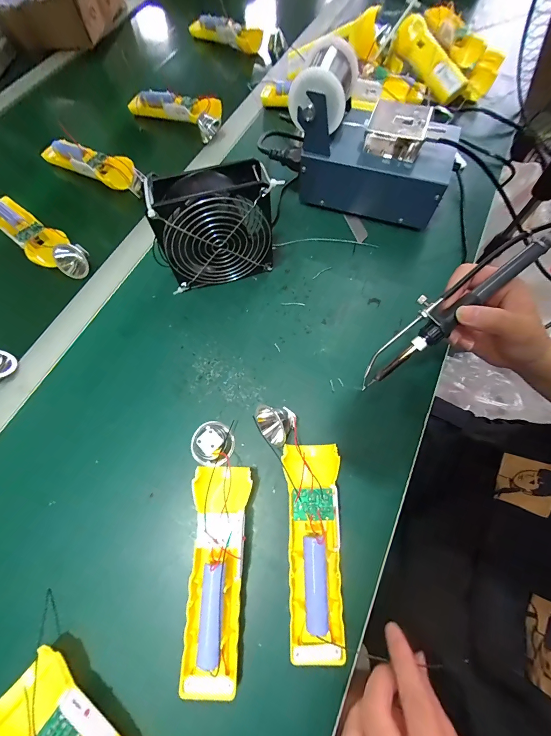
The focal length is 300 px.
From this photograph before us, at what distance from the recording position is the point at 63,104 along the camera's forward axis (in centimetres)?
67.2

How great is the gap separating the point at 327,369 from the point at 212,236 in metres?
0.191

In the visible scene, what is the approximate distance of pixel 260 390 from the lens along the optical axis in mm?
333

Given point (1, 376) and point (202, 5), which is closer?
point (1, 376)

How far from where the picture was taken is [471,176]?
420 mm

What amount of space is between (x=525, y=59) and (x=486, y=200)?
19.7cm

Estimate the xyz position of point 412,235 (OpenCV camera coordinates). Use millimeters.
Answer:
(184, -178, 406)

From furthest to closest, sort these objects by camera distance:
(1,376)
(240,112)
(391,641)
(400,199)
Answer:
1. (240,112)
2. (400,199)
3. (1,376)
4. (391,641)

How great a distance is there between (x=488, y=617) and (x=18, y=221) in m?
0.688

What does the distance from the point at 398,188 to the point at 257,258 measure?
19.1cm

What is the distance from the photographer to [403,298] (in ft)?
1.214

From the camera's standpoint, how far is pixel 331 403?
0.325m

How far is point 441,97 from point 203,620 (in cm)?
76.6

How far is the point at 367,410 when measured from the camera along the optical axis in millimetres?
321

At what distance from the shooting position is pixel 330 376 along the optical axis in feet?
1.110

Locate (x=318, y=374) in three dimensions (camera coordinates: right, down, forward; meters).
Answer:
(0.048, 0.008, 0.340)

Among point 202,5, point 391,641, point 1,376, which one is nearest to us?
point 391,641

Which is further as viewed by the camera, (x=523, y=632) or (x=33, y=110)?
(x=33, y=110)

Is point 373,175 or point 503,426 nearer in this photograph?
point 373,175

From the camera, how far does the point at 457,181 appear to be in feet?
1.406

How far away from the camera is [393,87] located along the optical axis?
443mm

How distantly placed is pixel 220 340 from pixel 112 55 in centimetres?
75.1

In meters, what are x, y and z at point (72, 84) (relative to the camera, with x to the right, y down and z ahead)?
(-0.436, -0.607, 0.650)
